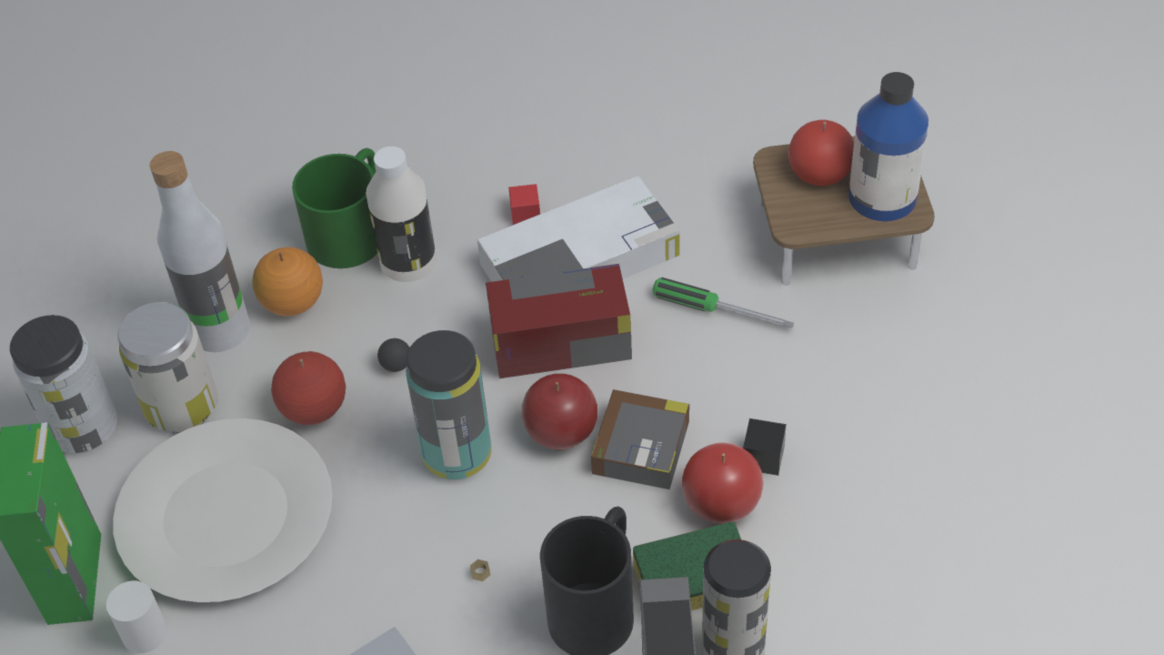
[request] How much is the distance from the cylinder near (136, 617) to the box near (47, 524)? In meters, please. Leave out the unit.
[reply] 0.11
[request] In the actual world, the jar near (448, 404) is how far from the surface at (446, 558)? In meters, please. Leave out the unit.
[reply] 0.14
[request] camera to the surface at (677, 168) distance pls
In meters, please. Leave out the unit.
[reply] 1.83
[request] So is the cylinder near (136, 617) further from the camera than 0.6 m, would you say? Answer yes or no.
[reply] Yes
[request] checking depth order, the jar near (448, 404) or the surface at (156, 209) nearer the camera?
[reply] jar near (448, 404)
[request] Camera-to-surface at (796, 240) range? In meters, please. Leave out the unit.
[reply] 1.66
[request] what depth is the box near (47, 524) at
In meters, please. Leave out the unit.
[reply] 1.40
